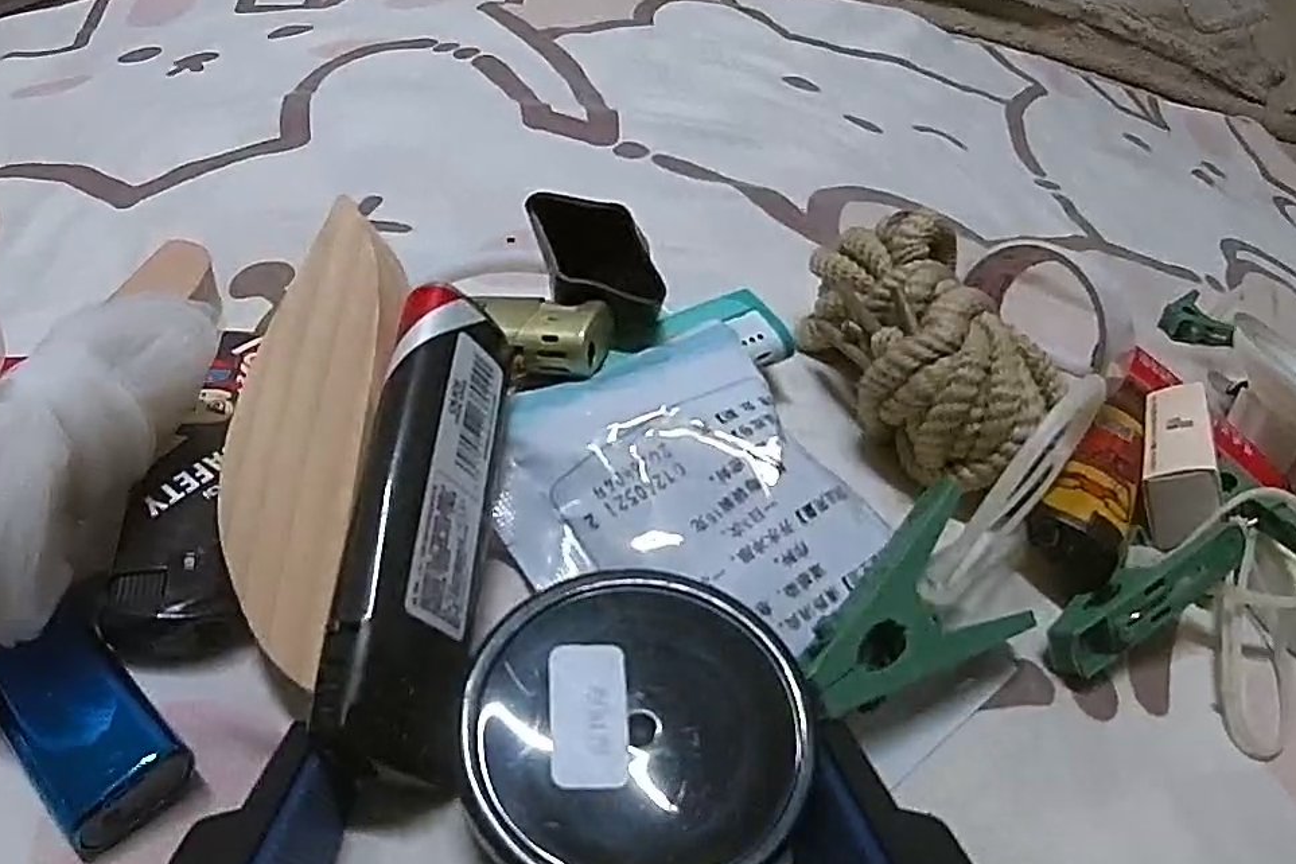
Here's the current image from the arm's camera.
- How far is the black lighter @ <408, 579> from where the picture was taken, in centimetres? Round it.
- It's 11 cm away.
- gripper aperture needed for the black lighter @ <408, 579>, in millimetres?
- roughly 19 mm
